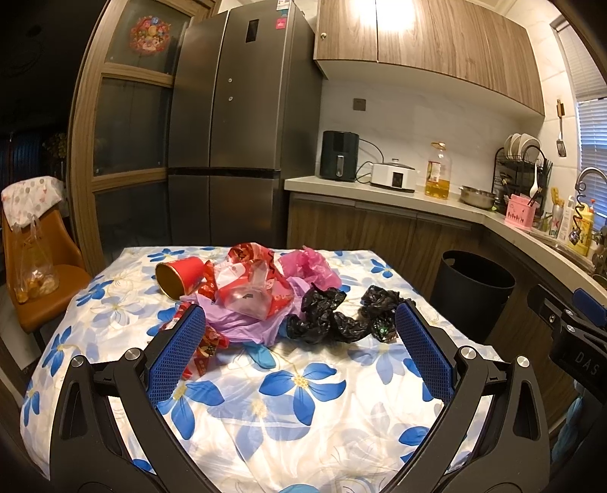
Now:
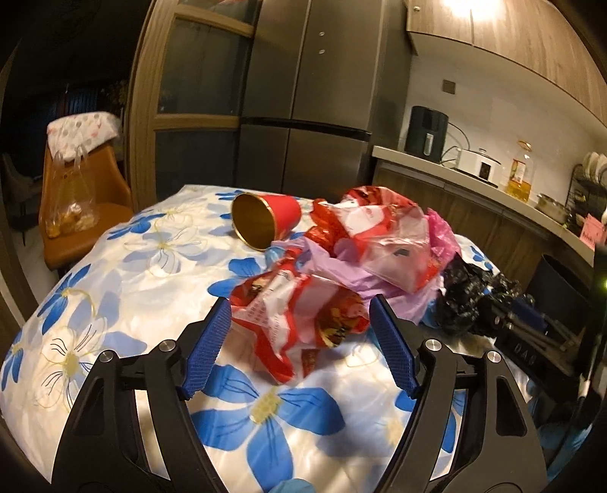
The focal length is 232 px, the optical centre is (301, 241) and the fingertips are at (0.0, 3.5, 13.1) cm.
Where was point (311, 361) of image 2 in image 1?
[202, 366]
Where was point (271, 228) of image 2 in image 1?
[181, 286]
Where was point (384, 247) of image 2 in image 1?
[238, 294]
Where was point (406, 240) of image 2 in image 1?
[253, 287]
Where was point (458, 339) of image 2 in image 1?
[323, 346]
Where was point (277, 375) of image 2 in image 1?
[183, 374]
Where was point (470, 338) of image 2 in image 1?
[337, 344]
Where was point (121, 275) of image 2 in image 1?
[94, 331]
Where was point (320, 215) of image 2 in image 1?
[209, 273]
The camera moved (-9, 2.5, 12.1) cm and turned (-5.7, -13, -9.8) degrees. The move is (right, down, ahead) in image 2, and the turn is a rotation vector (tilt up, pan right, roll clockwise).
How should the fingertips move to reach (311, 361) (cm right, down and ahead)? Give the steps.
Match in image 1: (202, 366)
Lens distortion: too large to triangulate
Estimated depth ~ 14.3 cm
Right of the camera ~ 0.7 cm
Down from the camera ~ 8.2 cm
Offset = (right, down, depth) - fingertips = (0.7, 8.2, 14.3) - (0.0, 3.5, 13.1) = (0.7, 4.7, 1.2) cm
Between the fingers? no
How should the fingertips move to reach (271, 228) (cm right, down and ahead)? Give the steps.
Match in image 1: (181, 286)
Lens distortion: too large to triangulate
Estimated depth ~ 29.6 cm
Right of the camera = (x - centre x) * depth / focal length = (271 - 301) * 29.6 / 232 = -3.8 cm
Down from the camera = (y - centre y) * depth / focal length = (228 - 241) * 29.6 / 232 = -1.7 cm
Offset = (right, down, depth) - fingertips = (-3.8, -1.7, 29.6) - (0.0, 3.5, 13.1) = (-3.8, -5.2, 16.5) cm
Between the fingers? no
